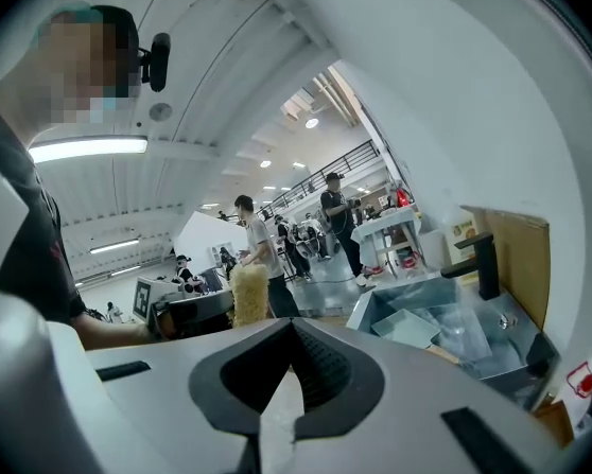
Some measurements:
what is distance of the sink @ x=368, y=311 to the camera
a: 56 centimetres
b: 31 centimetres
-> a
Measure the sink @ x=368, y=311 to point x=283, y=155, straight line.
a: 295 centimetres
b: 660 centimetres
c: 442 centimetres
d: 987 centimetres
-> b
checking depth order, point x=432, y=200 or point x=236, y=341 nearer the camera?
a: point x=432, y=200
b: point x=236, y=341
-> b
